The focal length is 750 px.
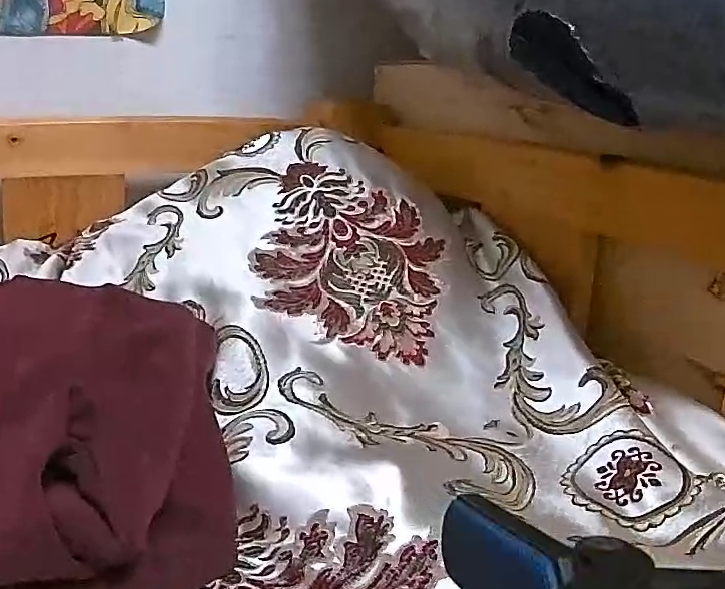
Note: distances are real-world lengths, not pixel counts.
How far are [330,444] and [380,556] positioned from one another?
0.291 feet

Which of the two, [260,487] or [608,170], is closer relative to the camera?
[260,487]

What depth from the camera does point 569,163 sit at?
1.776 ft

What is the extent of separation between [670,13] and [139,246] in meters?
0.435

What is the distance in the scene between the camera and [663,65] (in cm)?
37.8

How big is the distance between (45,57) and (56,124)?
10.2cm

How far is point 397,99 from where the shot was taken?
788 mm

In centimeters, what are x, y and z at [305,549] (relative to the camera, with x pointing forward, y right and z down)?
(32.9, -2.3, 11.7)

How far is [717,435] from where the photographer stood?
1.369ft

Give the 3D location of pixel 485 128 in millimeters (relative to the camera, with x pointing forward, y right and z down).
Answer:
(670, 116, -151)

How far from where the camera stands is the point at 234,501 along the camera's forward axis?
0.333m

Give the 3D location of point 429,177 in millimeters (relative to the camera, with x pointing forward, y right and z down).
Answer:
(703, 65, -110)

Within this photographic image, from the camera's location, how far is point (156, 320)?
0.452 metres

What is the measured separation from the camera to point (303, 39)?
0.823 m

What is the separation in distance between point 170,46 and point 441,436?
536 mm

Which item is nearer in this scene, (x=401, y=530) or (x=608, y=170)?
(x=401, y=530)

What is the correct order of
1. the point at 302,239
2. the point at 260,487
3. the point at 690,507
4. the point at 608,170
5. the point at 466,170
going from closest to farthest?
the point at 690,507, the point at 260,487, the point at 608,170, the point at 302,239, the point at 466,170

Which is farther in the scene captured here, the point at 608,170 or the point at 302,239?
the point at 302,239

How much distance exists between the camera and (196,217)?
1.996ft

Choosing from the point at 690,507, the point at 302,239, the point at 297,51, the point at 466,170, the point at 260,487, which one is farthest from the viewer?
the point at 297,51

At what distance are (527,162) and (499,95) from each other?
0.100 metres

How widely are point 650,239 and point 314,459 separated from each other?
0.274 metres

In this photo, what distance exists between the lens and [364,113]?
30.68 inches
